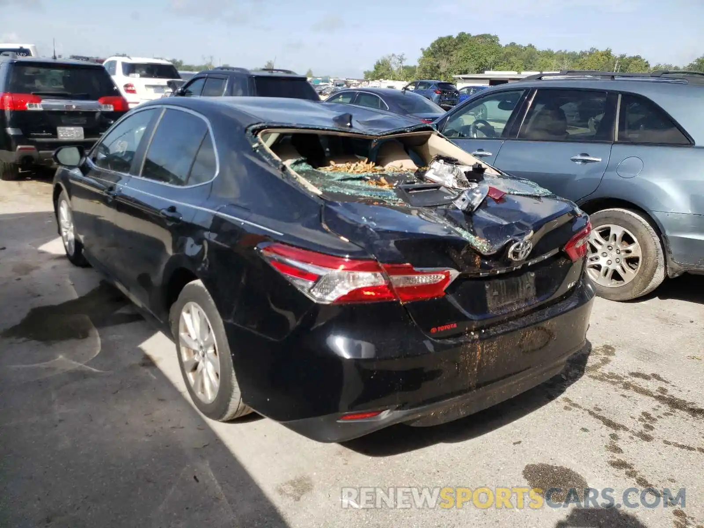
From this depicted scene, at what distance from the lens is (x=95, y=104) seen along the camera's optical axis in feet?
28.1

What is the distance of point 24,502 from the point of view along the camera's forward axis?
7.93 ft

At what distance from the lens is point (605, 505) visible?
251cm

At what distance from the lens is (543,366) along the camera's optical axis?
2.76m

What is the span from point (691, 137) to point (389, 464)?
3543 mm

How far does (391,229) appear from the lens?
2318 millimetres

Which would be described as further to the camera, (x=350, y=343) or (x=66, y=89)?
(x=66, y=89)

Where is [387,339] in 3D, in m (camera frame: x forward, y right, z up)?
(2.22, 0.14, -0.29)

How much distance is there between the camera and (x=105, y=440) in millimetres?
2840

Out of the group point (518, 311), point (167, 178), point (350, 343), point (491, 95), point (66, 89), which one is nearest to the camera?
point (350, 343)

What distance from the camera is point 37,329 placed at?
4043mm

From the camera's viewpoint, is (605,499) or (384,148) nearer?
(605,499)

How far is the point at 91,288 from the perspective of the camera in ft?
15.8

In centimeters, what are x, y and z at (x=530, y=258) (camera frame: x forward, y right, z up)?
(265, 83, 2)

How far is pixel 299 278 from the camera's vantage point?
7.38 feet

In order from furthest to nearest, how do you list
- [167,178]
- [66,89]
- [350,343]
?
[66,89] > [167,178] > [350,343]

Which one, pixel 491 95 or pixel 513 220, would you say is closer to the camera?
pixel 513 220

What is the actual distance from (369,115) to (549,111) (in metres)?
2.50

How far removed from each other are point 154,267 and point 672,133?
4020mm

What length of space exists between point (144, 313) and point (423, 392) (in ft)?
6.89

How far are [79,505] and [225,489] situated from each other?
60cm

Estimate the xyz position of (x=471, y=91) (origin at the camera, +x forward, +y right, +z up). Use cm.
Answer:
(2983, 621, 898)

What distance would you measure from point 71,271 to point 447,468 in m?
4.00
